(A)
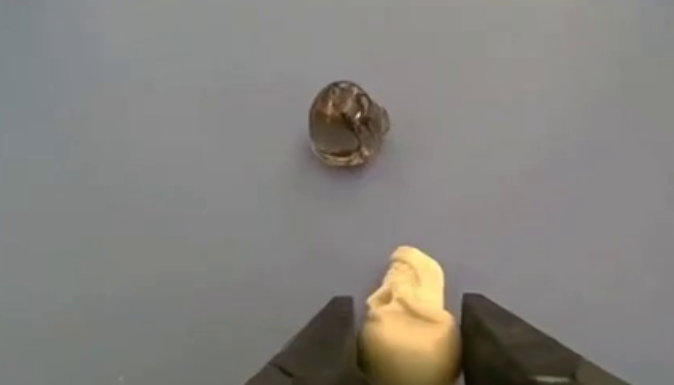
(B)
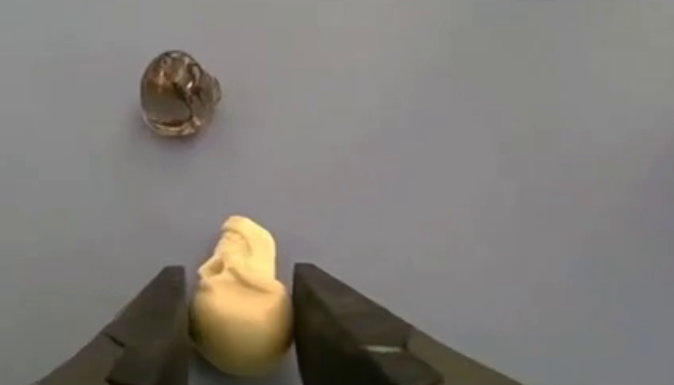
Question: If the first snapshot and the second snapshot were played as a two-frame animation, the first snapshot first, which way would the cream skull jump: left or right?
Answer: left

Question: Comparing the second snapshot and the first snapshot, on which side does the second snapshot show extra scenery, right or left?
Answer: right

